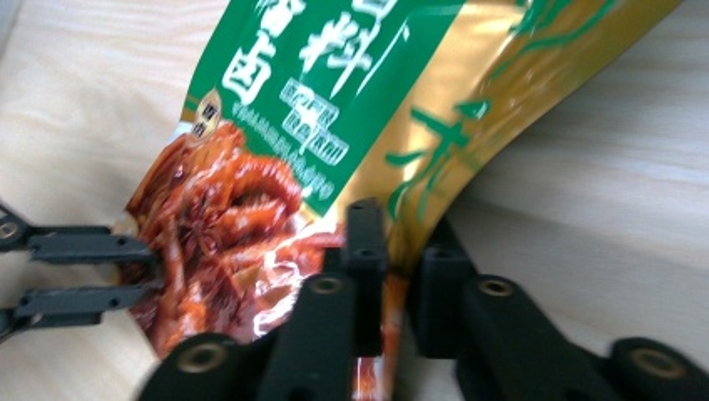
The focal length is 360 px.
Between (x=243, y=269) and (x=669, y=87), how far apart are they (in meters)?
0.122

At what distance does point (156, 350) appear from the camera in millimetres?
144

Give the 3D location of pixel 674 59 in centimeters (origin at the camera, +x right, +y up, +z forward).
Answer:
(8.0, 3.6, 9.0)

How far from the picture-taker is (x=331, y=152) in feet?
0.322

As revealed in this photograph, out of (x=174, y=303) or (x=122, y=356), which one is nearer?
(x=174, y=303)

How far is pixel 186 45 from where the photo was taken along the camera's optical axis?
179 millimetres

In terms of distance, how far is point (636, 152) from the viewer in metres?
0.091

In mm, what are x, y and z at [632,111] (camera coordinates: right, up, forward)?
(72, 23, 92)

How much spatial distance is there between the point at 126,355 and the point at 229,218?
10.1 centimetres

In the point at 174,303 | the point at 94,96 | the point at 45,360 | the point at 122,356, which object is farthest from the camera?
the point at 94,96

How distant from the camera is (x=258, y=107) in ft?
0.382

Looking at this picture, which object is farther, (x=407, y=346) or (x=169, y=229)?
(x=169, y=229)

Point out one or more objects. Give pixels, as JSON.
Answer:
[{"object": "packet", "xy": [335, 109]}]

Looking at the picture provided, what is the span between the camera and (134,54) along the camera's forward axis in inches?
7.89

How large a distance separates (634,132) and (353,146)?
2.82 inches

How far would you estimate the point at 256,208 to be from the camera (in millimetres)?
109

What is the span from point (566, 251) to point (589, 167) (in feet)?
0.075

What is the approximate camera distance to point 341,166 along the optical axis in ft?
0.317
